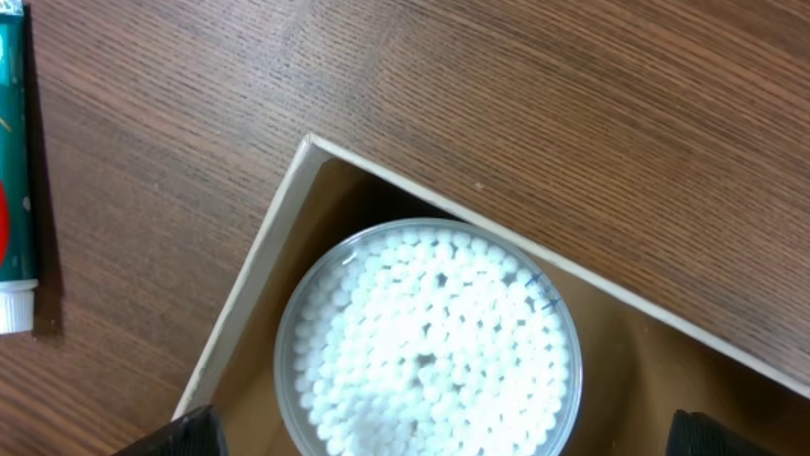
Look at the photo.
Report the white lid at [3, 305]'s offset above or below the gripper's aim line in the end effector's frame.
Shift 35 mm down.
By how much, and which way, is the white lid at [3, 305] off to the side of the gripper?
About 193 mm left.
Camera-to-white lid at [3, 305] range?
Estimated at 205 mm.
